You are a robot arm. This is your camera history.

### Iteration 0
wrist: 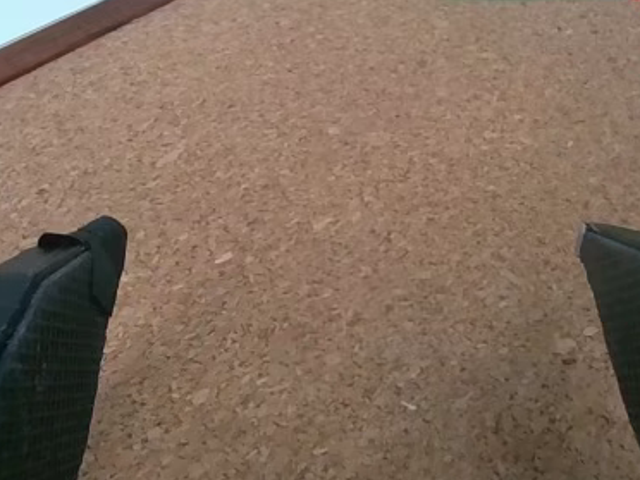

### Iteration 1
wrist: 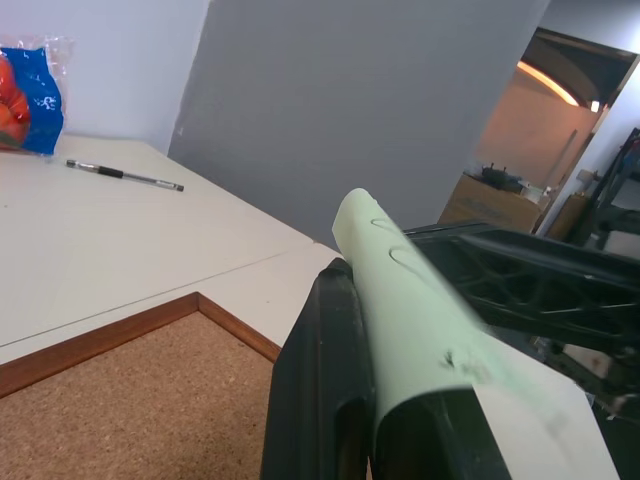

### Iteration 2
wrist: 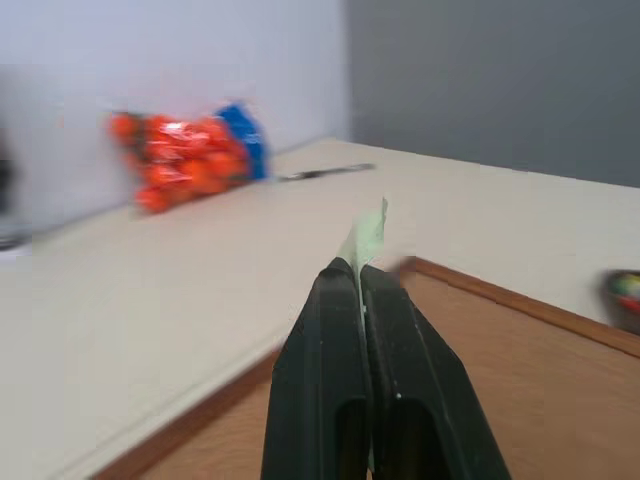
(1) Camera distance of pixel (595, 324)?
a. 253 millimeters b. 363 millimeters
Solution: a.
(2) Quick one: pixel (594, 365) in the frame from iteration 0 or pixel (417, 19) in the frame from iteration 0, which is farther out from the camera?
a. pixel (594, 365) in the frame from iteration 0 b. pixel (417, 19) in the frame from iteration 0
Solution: b.
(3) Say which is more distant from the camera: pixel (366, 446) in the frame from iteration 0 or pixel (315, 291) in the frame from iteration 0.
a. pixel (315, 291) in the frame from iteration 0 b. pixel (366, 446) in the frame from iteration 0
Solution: a.
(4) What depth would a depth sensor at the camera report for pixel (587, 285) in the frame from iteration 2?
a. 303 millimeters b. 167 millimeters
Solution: a.
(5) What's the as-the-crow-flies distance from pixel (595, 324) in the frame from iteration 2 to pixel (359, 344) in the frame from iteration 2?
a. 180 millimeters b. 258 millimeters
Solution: b.
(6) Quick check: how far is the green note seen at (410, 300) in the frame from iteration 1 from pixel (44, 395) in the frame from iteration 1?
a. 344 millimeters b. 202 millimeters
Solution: b.
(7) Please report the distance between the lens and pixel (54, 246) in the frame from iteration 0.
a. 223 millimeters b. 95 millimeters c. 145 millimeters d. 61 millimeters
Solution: b.
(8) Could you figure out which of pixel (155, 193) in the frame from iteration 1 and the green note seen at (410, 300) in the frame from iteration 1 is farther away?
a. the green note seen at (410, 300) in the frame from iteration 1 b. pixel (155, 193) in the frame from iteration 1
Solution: b.
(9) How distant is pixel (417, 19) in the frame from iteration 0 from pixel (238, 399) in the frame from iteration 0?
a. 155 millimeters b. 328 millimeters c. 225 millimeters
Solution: a.
